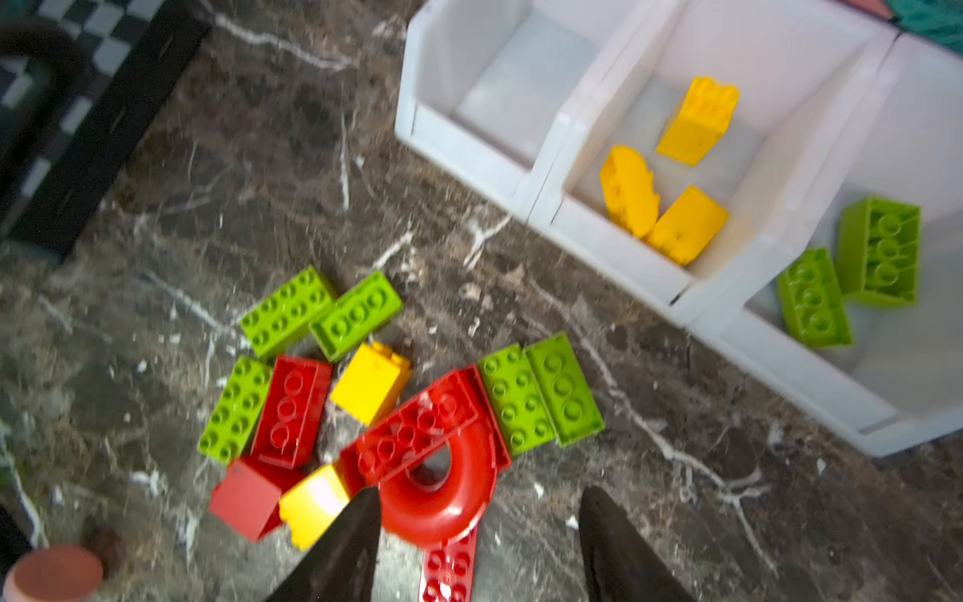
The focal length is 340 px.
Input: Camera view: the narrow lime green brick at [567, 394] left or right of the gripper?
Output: Right
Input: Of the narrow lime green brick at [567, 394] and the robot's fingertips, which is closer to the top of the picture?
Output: The narrow lime green brick at [567, 394]
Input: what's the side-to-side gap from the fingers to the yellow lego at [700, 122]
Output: Right: 152 mm
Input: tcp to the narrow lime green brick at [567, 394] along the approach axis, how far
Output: Around 116 mm
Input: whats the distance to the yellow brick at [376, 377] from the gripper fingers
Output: Around 140 mm
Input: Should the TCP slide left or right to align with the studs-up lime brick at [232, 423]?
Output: Left
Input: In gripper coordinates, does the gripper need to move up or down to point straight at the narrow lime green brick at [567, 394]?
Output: Down
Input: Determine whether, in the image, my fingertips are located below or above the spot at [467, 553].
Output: Above
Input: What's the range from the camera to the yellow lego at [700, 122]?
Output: Around 226 mm
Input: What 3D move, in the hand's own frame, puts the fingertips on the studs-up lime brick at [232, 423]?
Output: Left: 163 mm / down: 78 mm / forward: 113 mm
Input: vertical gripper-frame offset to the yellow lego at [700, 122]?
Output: Up: 92 mm
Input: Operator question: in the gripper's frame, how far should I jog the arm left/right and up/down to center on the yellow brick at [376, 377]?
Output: Left: 63 mm / down: 46 mm
